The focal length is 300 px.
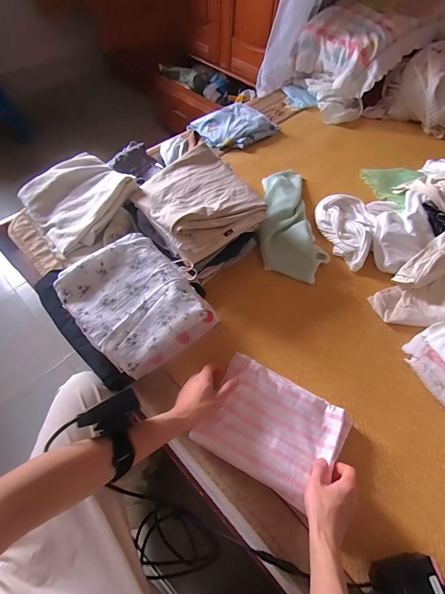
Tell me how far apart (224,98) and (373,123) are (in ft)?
2.54

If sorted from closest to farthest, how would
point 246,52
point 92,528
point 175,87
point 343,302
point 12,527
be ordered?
point 12,527 < point 92,528 < point 343,302 < point 246,52 < point 175,87

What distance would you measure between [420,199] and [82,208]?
2.720ft

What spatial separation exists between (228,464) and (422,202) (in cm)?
75.7

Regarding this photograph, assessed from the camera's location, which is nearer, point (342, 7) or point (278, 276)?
point (278, 276)

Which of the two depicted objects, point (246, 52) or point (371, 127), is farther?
point (246, 52)

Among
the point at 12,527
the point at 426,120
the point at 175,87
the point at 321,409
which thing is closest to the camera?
the point at 12,527

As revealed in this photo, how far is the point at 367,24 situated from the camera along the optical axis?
3.349 ft

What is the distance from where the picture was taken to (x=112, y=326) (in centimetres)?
52.0

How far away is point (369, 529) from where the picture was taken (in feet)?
1.49

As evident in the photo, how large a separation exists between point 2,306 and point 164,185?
924 mm

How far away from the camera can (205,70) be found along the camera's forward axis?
166.1 centimetres

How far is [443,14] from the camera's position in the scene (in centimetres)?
108.0

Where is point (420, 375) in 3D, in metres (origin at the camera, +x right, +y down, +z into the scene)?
(0.379, 0.150, 0.576)

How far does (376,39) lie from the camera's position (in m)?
1.00

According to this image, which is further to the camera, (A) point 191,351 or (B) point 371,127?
(B) point 371,127

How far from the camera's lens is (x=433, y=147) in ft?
3.35

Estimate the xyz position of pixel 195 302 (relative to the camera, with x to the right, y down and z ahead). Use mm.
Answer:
(-47, 9, 533)

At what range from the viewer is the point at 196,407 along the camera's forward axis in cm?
44.4

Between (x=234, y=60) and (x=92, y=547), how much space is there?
1.80 metres

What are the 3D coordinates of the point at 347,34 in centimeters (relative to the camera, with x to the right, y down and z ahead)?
(42.8, -89.6, 103.0)

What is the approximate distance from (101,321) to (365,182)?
0.83 metres

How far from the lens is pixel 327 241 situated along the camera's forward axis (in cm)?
76.3
